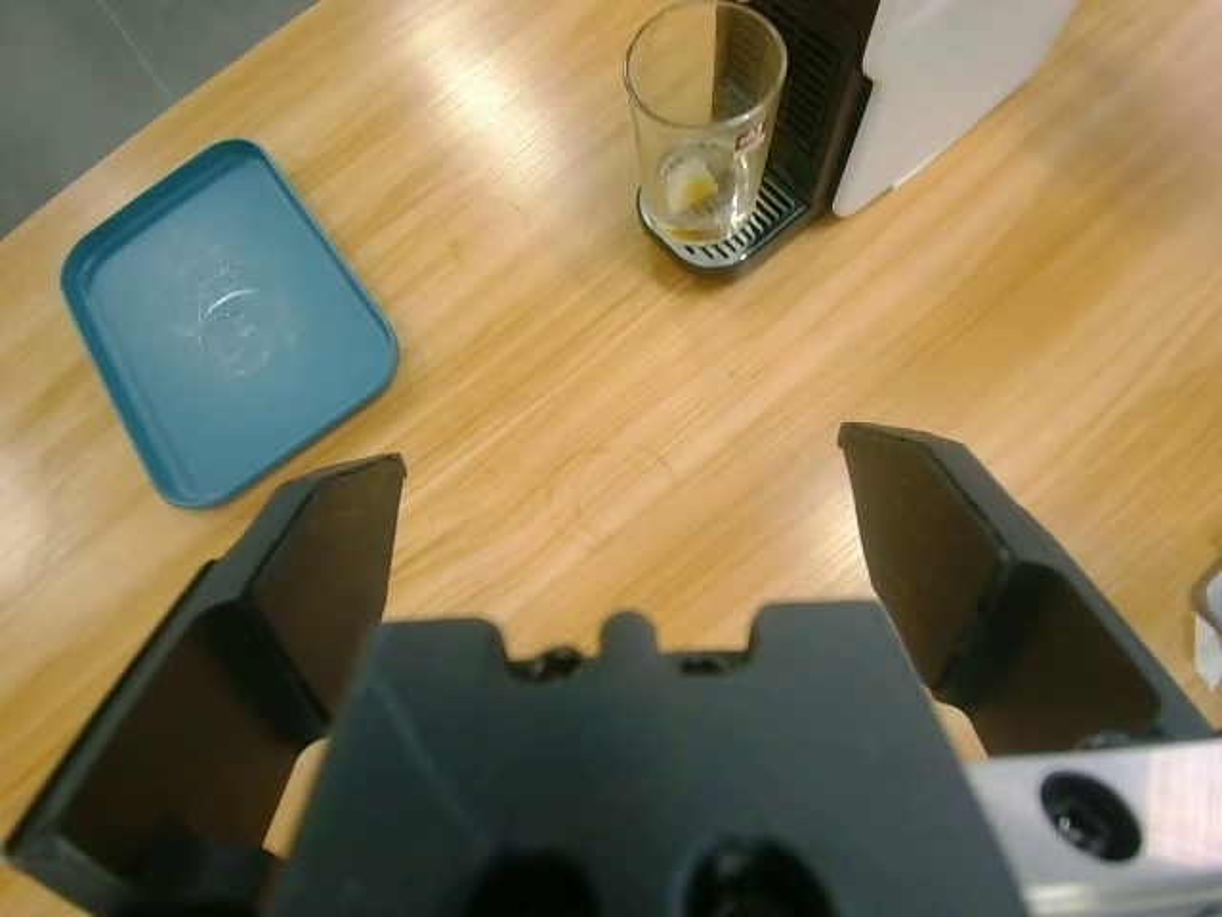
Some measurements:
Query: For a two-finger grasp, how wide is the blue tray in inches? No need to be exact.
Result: ~7 inches.
